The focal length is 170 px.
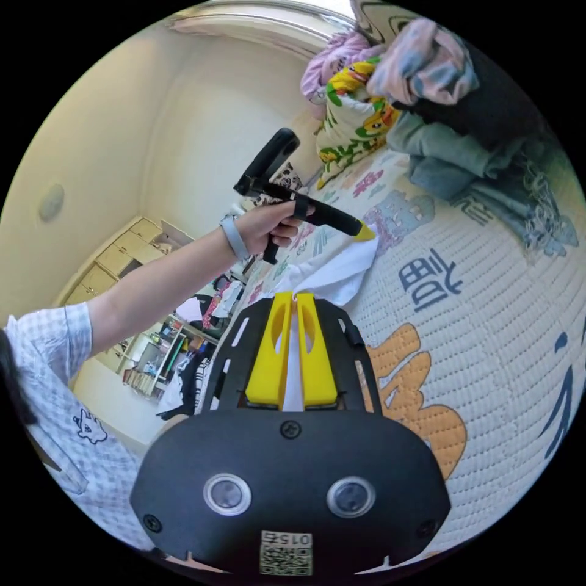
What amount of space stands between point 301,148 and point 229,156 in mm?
909

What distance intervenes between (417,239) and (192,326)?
8.892ft

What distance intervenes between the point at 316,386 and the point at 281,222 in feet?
0.754

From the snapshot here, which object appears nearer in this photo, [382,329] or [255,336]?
[255,336]

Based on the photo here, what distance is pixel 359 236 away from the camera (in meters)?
0.275

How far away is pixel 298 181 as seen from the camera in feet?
4.869

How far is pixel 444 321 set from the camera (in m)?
0.117

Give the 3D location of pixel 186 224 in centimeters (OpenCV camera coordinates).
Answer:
(-175.8, -125.3, 244.6)

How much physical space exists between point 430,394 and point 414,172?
0.940 feet

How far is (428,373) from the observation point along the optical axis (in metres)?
0.108

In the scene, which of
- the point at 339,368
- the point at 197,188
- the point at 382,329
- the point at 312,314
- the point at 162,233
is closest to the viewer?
the point at 339,368

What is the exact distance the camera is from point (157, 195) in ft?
6.757

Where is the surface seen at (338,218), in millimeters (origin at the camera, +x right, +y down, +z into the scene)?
(76, -126, 248)

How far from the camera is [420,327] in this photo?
0.448 ft

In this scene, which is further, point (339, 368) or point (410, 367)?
point (410, 367)

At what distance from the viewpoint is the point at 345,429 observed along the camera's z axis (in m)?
0.043

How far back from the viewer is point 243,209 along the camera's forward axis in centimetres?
206.5

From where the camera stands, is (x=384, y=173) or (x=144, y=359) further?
(x=144, y=359)

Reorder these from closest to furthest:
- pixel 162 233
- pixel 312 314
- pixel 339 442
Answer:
1. pixel 339 442
2. pixel 312 314
3. pixel 162 233

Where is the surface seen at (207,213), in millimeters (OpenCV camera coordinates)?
(-1254, -1282, 2259)

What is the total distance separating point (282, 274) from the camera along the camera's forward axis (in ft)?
1.979

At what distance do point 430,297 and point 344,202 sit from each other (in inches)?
18.17

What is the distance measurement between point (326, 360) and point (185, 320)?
2.118 m
